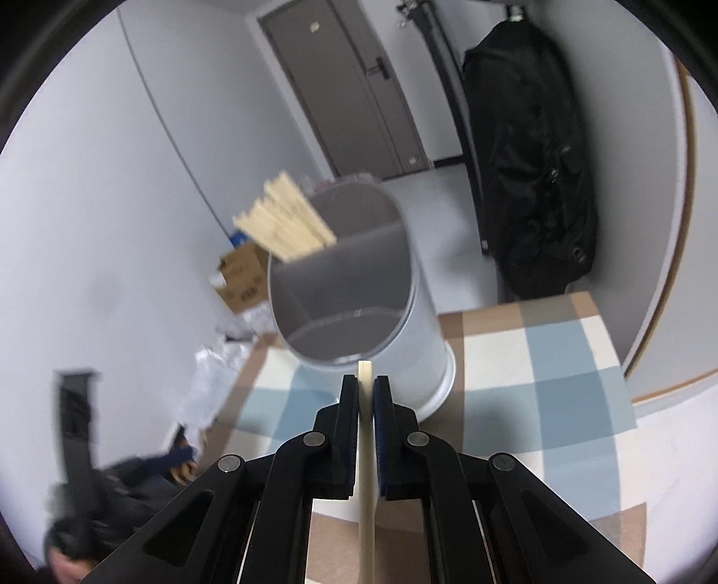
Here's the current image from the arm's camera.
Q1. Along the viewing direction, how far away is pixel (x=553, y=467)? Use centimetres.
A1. Somewhere near 14.2 centimetres.

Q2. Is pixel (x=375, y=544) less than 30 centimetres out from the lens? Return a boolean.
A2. true

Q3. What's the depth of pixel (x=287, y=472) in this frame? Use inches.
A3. Approximately 2.4 inches.

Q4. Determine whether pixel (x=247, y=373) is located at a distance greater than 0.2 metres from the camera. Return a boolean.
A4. true

